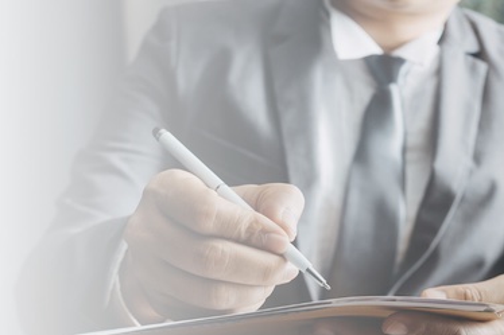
The distance between the camera and the white pen comes out to 74 centimeters.
